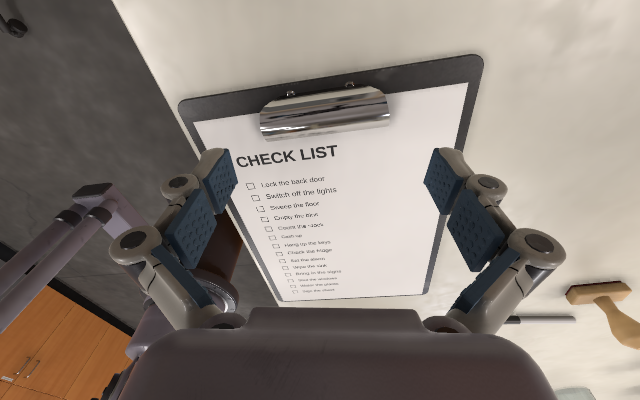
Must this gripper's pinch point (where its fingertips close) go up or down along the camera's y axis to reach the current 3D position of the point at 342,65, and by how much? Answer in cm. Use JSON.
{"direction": "up", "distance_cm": 7.5}

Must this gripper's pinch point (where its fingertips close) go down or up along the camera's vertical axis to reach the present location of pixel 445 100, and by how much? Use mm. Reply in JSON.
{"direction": "up", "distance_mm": 54}

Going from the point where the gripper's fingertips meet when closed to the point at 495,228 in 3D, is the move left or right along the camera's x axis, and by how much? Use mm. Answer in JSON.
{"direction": "right", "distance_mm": 55}

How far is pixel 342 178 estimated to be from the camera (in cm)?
23.5

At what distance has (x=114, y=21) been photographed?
0.930 metres

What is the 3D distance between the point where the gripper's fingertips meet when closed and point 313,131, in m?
0.070

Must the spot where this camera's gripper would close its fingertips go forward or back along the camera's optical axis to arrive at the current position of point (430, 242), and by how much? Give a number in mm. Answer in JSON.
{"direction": "forward", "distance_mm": 154}

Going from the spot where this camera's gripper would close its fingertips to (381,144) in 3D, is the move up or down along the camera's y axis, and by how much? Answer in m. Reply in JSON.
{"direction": "up", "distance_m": 0.027}

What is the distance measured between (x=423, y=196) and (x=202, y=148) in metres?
0.211

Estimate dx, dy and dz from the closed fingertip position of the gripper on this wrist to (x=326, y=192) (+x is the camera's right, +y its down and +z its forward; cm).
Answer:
(0.1, 1.2, 10.8)

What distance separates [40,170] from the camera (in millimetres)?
1394

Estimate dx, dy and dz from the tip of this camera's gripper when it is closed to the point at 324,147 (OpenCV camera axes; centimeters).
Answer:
(-0.2, -2.5, 7.6)

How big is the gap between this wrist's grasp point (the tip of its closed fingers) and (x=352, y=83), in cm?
7.9

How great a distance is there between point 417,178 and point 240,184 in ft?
0.551

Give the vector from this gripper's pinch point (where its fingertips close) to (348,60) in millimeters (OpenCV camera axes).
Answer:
(14, -77, 36)

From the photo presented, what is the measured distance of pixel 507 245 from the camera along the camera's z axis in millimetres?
85

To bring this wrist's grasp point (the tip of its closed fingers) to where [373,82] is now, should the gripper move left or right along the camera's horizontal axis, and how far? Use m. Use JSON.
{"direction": "right", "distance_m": 0.033}

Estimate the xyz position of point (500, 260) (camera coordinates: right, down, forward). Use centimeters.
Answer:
(5.5, 1.9, 7.7)

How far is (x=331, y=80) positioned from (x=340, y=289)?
28.7 centimetres

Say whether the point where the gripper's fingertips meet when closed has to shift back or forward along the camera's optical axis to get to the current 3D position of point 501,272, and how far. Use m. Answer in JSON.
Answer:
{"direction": "back", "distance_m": 0.065}
